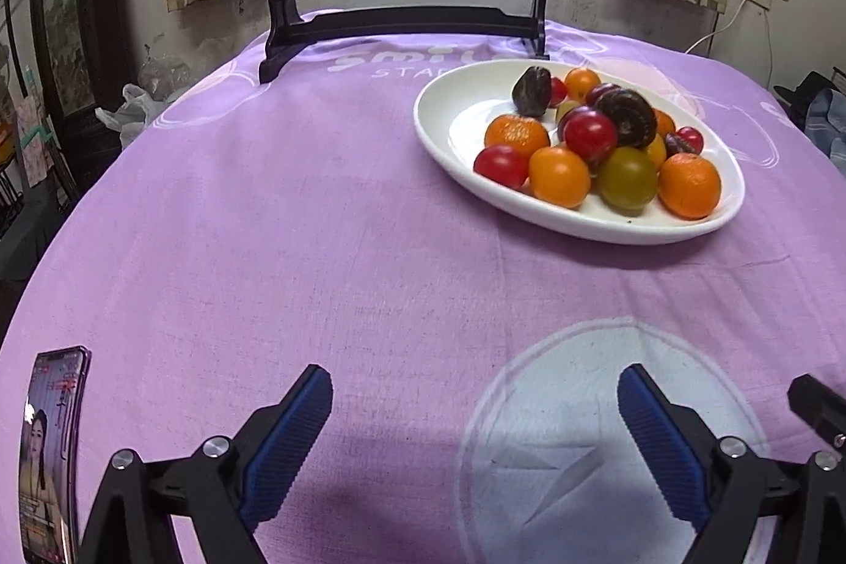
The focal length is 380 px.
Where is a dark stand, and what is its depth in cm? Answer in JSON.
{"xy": [291, 32], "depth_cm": 39.9}
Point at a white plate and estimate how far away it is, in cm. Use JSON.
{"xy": [457, 106], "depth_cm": 28.9}
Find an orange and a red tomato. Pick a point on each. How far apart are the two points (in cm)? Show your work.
Orange: at (688, 178), depth ≈ 20.6 cm
Red tomato: at (501, 164), depth ≈ 20.5 cm
Gap in the image plane ≈ 12.0 cm
Depth gap = 20.6 − 20.5 = 0.1 cm
Distance = √(gap in the image plane² + depth gap²) = √(12.0² + 0.1²) = 12.0 cm
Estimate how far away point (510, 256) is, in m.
0.205
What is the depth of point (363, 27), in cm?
40.6
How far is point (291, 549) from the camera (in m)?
0.103
